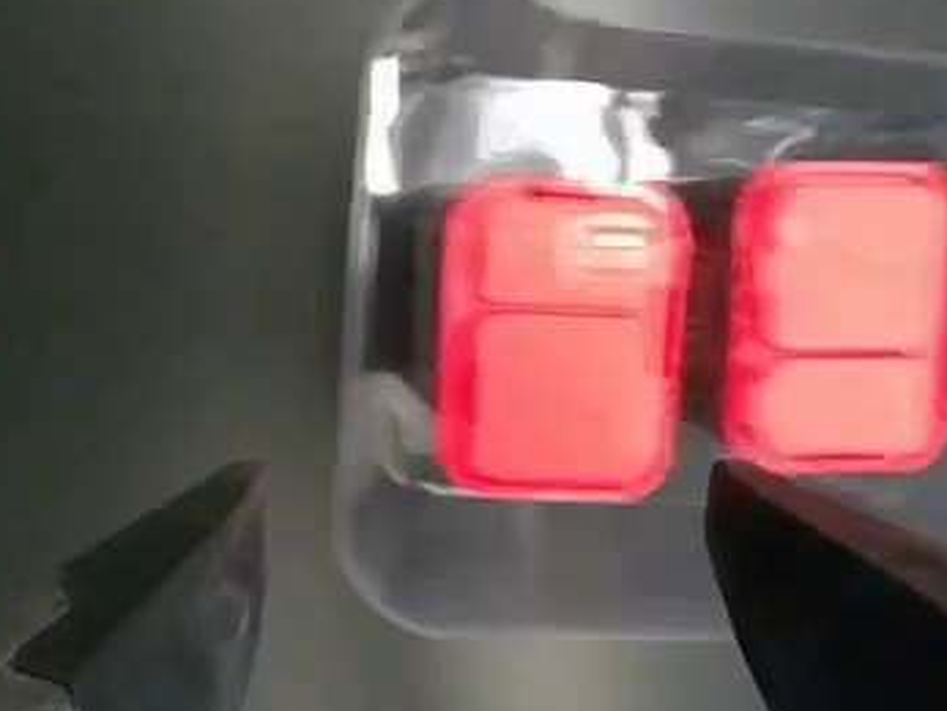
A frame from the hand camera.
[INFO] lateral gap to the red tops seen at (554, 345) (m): right by 0.017
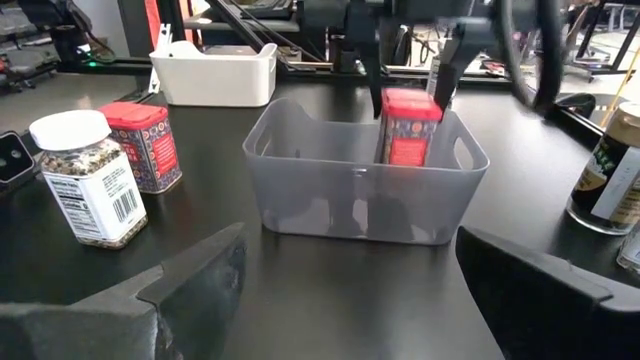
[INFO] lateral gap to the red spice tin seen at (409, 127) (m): right by 0.062
